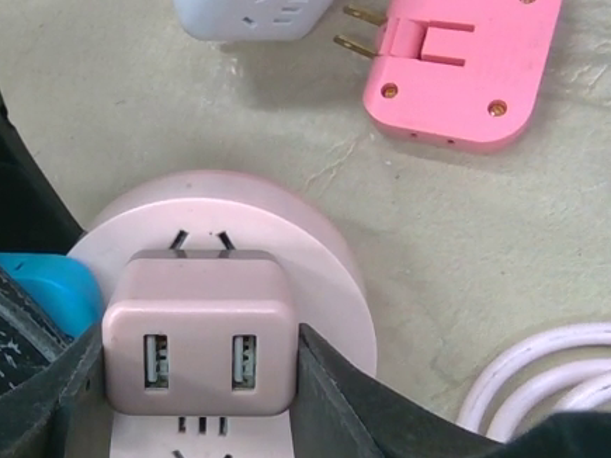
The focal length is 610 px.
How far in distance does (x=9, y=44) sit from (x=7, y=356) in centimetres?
20.9

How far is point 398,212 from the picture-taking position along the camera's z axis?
0.751ft

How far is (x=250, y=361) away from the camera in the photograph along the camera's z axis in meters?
0.123

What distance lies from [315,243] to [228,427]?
0.180 feet

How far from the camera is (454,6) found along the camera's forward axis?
0.718ft

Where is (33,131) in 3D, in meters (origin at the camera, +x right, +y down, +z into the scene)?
(-0.130, -0.047, 0.276)

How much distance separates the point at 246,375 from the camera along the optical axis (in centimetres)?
12.4

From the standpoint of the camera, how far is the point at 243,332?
0.396ft

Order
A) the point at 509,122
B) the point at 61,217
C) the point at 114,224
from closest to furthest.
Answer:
the point at 114,224
the point at 61,217
the point at 509,122

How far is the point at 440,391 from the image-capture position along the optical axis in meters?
0.216

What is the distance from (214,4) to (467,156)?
4.06 inches

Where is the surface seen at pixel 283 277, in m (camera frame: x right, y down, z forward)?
(-0.005, 0.011, 0.138)

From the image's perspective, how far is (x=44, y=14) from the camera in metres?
0.285

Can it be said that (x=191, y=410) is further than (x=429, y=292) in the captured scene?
No

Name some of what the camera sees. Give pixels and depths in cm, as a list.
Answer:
- flat pink adapter [462, 45]: 21.6 cm

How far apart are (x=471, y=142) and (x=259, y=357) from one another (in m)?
0.123

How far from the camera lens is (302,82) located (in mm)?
246

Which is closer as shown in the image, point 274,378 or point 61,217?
point 274,378
